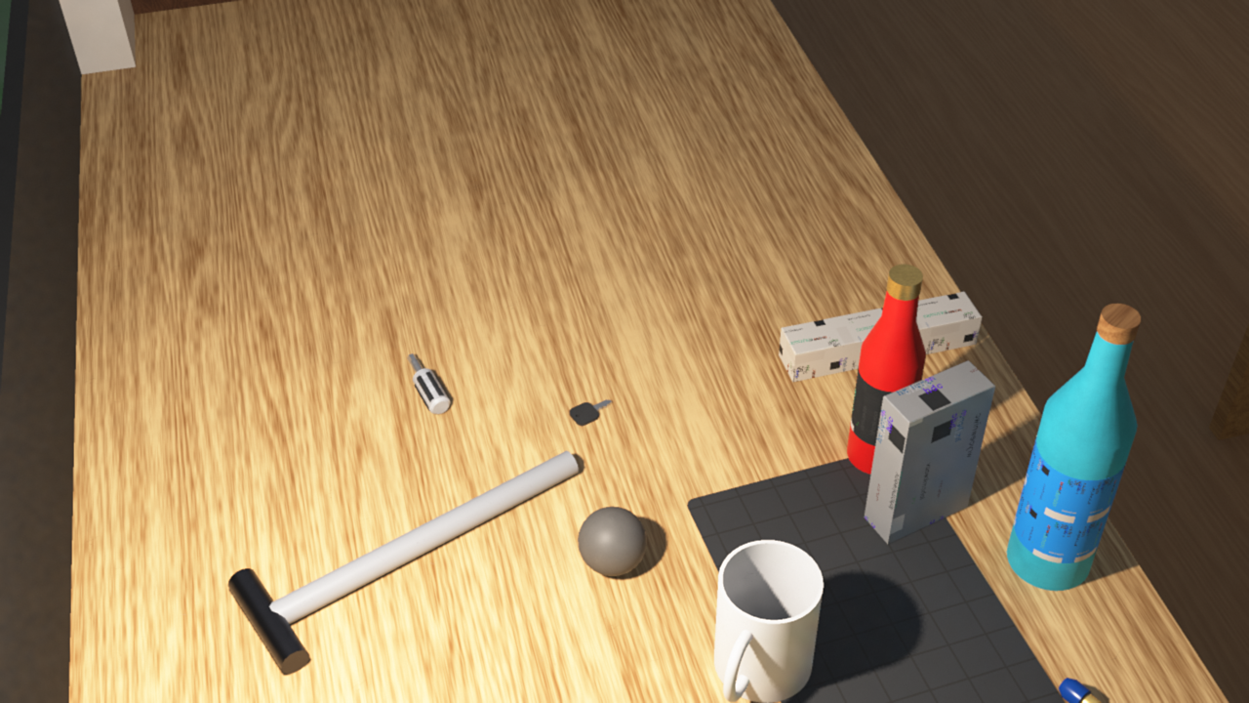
The bottle @ 886,361 — depth?
=> 1.33 metres
For this image, is the camera closer to the ball @ 612,541 or not, when compared with the box @ 848,332? Answer yes or no.
=> Yes
Find the distance between pixel 936,293 and the camera.
=> 1.63 metres
Give an estimate of the distance between pixel 535,489 and the ball @ 612,541.
=> 0.13 metres
